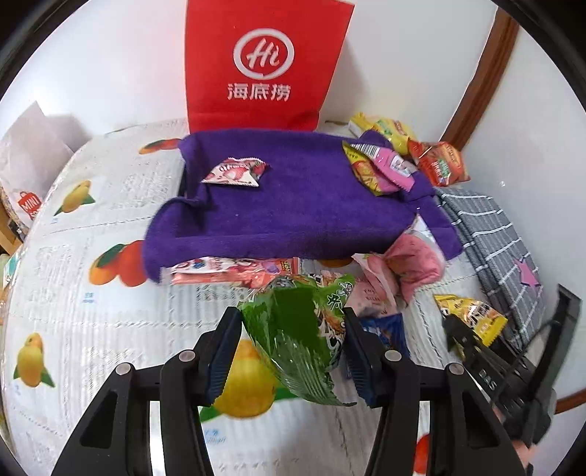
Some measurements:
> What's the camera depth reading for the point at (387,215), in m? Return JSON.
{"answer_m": 0.285}
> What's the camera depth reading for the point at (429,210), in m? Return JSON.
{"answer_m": 0.280}
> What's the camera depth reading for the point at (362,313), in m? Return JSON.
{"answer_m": 0.174}
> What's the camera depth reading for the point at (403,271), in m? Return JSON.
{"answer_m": 0.195}
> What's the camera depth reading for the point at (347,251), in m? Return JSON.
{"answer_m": 0.217}
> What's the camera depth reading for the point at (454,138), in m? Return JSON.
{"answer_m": 0.514}
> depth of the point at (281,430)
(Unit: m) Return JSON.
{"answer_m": 0.120}
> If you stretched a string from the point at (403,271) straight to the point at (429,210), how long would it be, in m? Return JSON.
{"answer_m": 0.143}
